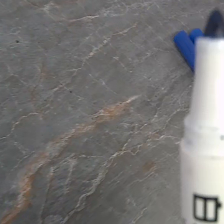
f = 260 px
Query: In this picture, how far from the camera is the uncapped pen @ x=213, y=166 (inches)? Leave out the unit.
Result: 1.8
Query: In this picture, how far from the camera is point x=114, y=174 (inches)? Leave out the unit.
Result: 7.7
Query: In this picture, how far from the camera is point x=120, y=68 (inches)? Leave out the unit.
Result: 9.0
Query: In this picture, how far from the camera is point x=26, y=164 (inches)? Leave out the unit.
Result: 8.0
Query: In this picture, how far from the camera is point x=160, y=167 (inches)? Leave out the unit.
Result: 7.7
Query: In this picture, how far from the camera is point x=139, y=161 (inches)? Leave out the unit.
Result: 7.8
